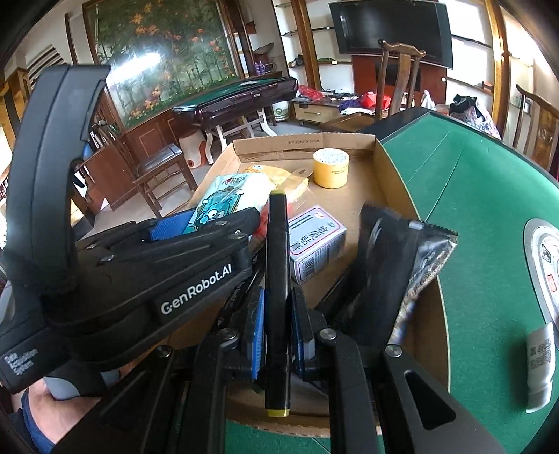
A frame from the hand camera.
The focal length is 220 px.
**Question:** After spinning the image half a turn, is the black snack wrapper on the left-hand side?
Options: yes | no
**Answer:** yes

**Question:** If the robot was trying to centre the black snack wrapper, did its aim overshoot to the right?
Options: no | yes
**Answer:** no

